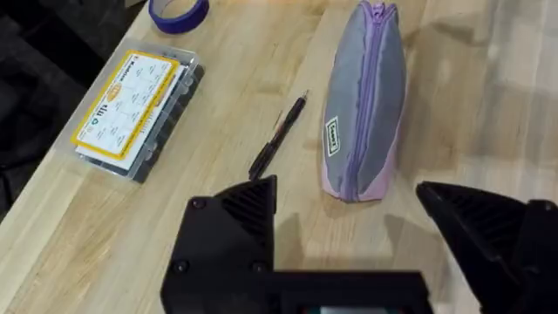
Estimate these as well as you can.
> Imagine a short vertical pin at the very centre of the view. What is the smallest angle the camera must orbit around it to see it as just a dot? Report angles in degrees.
24 degrees
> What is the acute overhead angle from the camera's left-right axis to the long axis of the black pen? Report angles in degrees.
59 degrees
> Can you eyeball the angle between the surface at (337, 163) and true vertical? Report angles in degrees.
26 degrees
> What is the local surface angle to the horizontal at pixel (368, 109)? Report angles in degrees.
7 degrees
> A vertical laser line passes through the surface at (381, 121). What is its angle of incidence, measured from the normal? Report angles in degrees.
71 degrees
